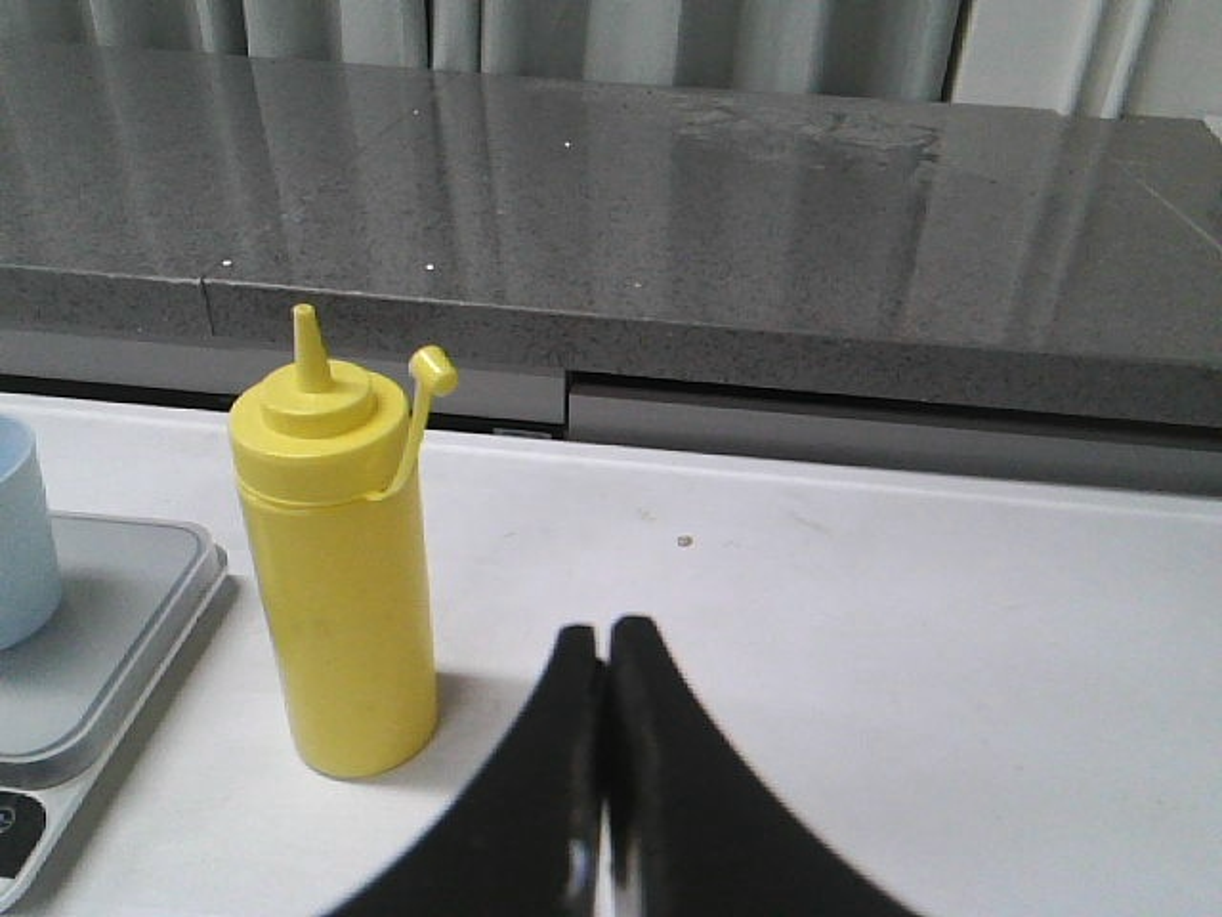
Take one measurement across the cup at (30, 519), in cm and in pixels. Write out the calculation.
Actual size ≈ 8.8 cm
Opposite edges: (30, 428), (30, 635)
Size in pixels = 635 - 428 = 207 px
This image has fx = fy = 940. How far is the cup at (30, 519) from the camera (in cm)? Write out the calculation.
Distance = focal length · actual size / size in pixels = 940 · 8.8 / 207 = 40.0 cm
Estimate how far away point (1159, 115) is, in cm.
104.0
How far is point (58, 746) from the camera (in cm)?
35.9
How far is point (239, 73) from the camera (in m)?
1.03
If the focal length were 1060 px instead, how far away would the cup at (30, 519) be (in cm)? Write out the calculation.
Distance = focal length · actual size / size in pixels = 1060 · 8.8 / 207 = 45.1 cm
